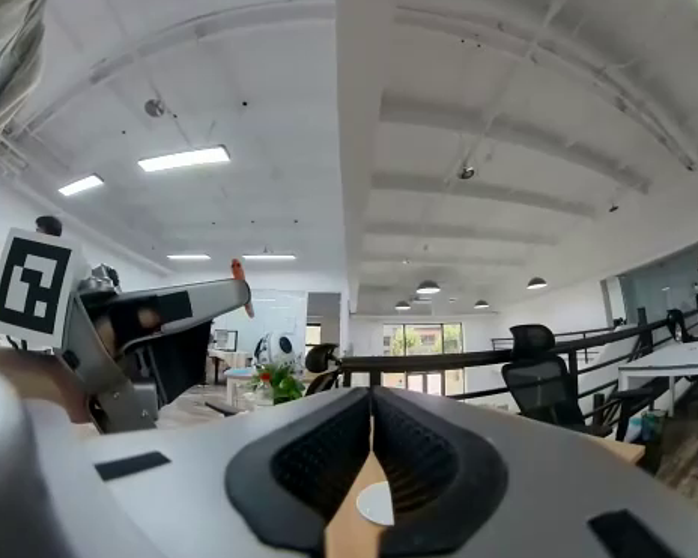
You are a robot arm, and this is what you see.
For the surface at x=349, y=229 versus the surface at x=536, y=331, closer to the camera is the surface at x=536, y=331.
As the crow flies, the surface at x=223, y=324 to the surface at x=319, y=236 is 343 cm.
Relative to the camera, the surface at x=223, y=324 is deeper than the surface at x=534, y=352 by 458 cm.
